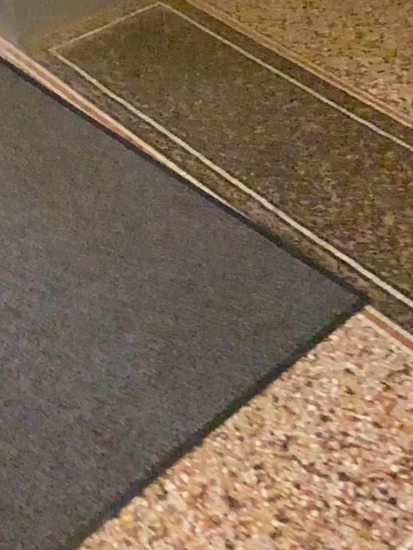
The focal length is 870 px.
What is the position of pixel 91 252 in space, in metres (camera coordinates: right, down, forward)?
(-0.29, -0.06, 2.14)

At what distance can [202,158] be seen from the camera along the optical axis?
2434 mm

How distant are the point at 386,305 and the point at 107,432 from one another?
0.73 meters

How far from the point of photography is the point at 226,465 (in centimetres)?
174

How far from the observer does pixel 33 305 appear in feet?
6.58

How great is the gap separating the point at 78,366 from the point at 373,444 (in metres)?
0.64

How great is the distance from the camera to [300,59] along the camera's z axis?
281 cm

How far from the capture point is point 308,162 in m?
2.45

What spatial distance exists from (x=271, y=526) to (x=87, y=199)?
1022 millimetres

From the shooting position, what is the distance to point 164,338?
77.0 inches

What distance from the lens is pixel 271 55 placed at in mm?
2823

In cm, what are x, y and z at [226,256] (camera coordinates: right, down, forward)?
(5, -5, 215)

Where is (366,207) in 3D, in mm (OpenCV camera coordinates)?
(420, -180, 2316)

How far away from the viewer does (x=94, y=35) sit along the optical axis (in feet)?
9.37

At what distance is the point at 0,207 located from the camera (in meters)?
2.24
